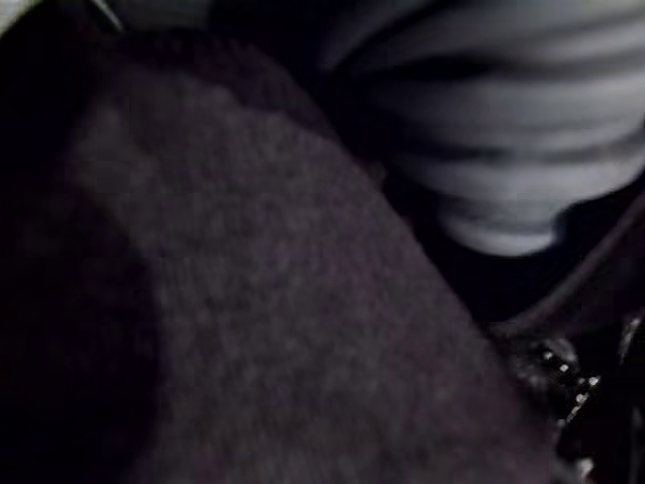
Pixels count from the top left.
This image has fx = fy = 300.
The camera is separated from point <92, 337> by 7.7 centimetres.
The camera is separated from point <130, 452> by 6.6 centimetres.
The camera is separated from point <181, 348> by 8.2 centimetres.
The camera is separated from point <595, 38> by 6.6 centimetres.
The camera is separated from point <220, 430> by 7.3 centimetres.
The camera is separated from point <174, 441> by 7.0 centimetres.
